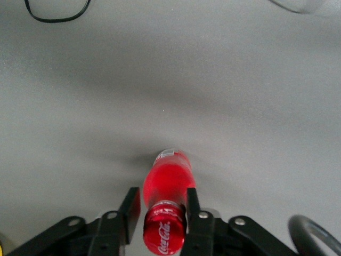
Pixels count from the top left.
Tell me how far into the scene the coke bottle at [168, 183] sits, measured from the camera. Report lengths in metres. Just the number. 0.166
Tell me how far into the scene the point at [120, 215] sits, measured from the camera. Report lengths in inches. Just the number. 4.4
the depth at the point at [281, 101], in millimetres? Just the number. 303
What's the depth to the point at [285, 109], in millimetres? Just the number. 303
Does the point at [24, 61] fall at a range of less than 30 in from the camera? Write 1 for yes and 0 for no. 1
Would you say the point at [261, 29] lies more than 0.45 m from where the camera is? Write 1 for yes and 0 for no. 0
